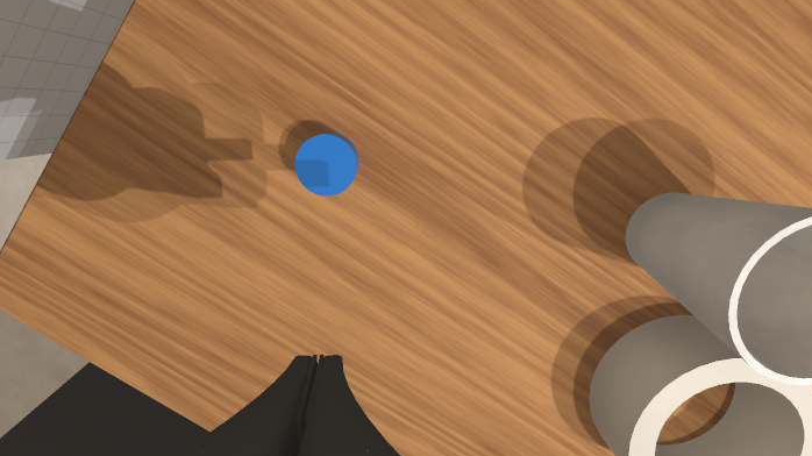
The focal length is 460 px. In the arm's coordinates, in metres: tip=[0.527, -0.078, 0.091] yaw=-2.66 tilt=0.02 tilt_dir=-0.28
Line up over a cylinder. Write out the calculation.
Cylinder: pixel (327, 164)
Where the gripper would land: (349, 250)
Error right in the picture ≈ -0.008 m
Error up in the picture ≈ 0.053 m
Picture right, in the arm's axes = (cos(yaw), sin(yaw)) = (cos(-2.66), sin(-2.66)) = (-0.886, -0.463)
Picture up, in the arm's axes = (-sin(yaw), cos(yaw)) = (0.463, -0.886)
Move = error right · picture right + error up · picture up = -0.008 · (-0.886, -0.463) + 0.053 · (0.463, -0.886) = (0.032, -0.043) m
New position = tip + move = (0.527, -0.078) + (0.032, -0.043) = (0.559, -0.121) m
Distance to move = √(0.032² + (-0.043)²) = 0.054 m
Lined up to begin with (within 0.02 m)? 0.054 ≥ 0.02, so no
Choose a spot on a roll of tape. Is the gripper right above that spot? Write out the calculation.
Roll of tape: pixel (731, 450)
Where the gripper would land: (349, 250)
Error right in the picture ≈ 0.225 m
Error up in the picture ≈ -0.120 m
Picture right, in the arm's axes = (cos(yaw), sin(yaw)) = (cos(-2.66), sin(-2.66)) = (-0.886, -0.463)
Picture up, in the arm's axes = (-sin(yaw), cos(yaw)) = (0.463, -0.886)
Move = error right · picture right + error up · picture up = 0.225 · (-0.886, -0.463) + (-0.120) · (0.463, -0.886) = (-0.255, 0.002) m
New position = tip + move = (0.527, -0.078) + (-0.255, 0.002) = (0.272, -0.076) m
Distance to move = √((-0.255)² + 0.002²) = 0.255 m
Lined up (within 0.02 m)? 0.255 ≥ 0.02, so no
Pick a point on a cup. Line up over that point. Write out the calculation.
Cup: pixel (784, 293)
Where the gripper would land: (349, 250)
Error right in the picture ≈ 0.205 m
Error up in the picture ≈ -0.005 m
Picture right, in the arm's axes = (cos(yaw), sin(yaw)) = (cos(-2.66), sin(-2.66)) = (-0.886, -0.463)
Picture up, in the arm's axes = (-sin(yaw), cos(yaw)) = (0.463, -0.886)
Move = error right · picture right + error up · picture up = 0.205 · (-0.886, -0.463) + (-0.005) · (0.463, -0.886) = (-0.184, -0.090) m
New position = tip + move = (0.527, -0.078) + (-0.184, -0.090) = (0.343, -0.168) m
Distance to move = √((-0.184)² + (-0.090)²) = 0.205 m
Lined up to begin with (within 0.02 m)? 0.205 ≥ 0.02, so no
